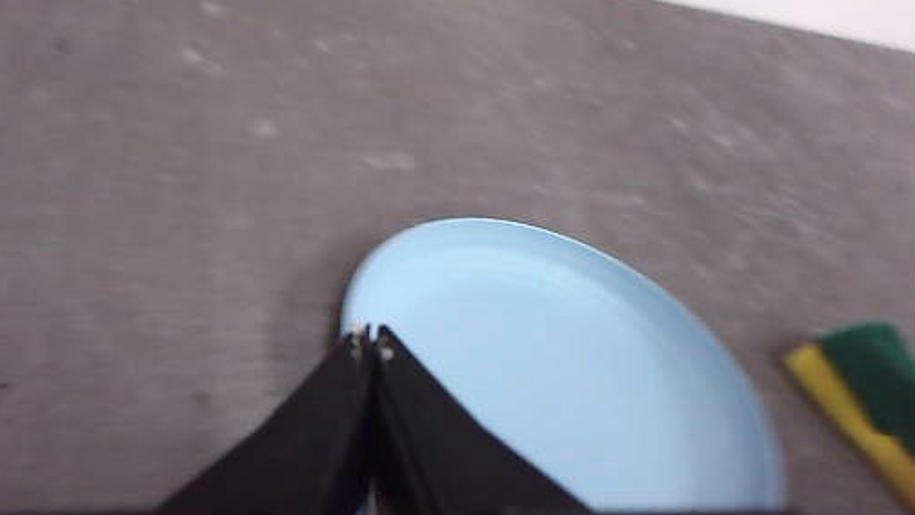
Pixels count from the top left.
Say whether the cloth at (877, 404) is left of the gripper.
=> no
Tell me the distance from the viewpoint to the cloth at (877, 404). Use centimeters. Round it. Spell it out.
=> forty-two centimetres
